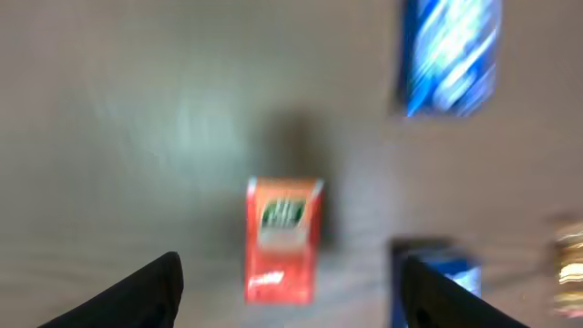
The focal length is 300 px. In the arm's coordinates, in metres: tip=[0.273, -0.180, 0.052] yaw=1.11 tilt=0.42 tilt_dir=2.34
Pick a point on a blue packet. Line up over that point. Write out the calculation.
Blue packet: at (452, 26)
Going straight down, the gripper lands at: (276, 223)
Gap right in the image: about 0.075 m
Gap up in the image: about 0.095 m
Image right, in the arm's axes = (cos(yaw), sin(yaw)) = (cos(1.11), sin(1.11)) = (0.445, 0.896)
Image up, in the arm's axes = (-sin(yaw), cos(yaw)) = (-0.896, 0.445)
Move = gap right * image right + gap up * image up = 0.075 * (0.445, 0.896) + 0.095 * (-0.896, 0.445) = (-0.052, 0.109) m
Goal = tip + move = (0.273, -0.180) + (-0.052, 0.109) = (0.221, -0.071) m
Length of the move = sqrt((-0.052)^2 + 0.109^2) = 0.121 m
Lined up before the move (within 0.02 m)? 0.121 >= 0.02, so no
